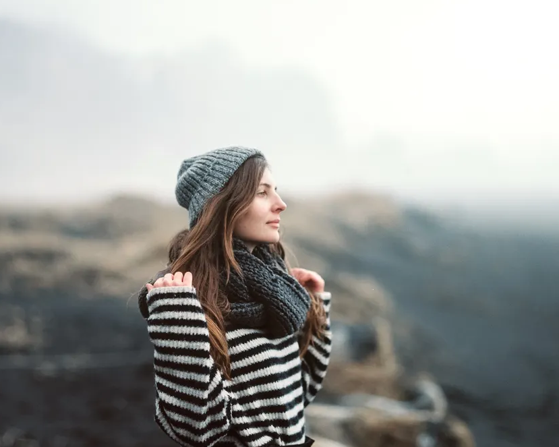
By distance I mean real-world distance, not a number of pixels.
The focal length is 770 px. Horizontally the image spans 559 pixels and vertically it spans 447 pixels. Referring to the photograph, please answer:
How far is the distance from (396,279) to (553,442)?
2210 mm

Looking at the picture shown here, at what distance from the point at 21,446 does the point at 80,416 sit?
0.54 meters

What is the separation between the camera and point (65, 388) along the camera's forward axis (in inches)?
213

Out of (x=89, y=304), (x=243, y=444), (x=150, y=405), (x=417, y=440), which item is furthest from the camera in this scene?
(x=89, y=304)

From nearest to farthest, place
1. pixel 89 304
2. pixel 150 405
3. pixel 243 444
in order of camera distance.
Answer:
pixel 243 444
pixel 150 405
pixel 89 304

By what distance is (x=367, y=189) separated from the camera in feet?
23.3

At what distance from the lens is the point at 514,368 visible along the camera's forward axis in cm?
594

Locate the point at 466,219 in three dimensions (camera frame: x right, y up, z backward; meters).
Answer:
(1.69, 0.04, -6.94)

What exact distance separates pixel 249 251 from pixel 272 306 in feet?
0.57

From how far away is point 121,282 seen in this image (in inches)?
251

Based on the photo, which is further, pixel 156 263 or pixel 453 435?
pixel 156 263

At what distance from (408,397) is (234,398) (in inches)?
139

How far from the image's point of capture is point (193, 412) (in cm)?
177

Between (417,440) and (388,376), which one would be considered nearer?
(417,440)

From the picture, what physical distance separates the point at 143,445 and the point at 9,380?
1340 millimetres

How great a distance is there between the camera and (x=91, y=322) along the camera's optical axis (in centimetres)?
607

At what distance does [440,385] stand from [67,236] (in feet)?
10.9

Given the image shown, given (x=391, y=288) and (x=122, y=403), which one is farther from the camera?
(x=391, y=288)

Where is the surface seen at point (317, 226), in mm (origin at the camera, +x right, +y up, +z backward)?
(342, -31, -6975)

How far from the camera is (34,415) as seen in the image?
4.97 metres

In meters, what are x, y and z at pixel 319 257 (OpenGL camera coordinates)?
(0.36, -0.30, -6.86)

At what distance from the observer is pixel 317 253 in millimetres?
6871

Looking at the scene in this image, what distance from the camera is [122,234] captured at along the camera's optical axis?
665cm
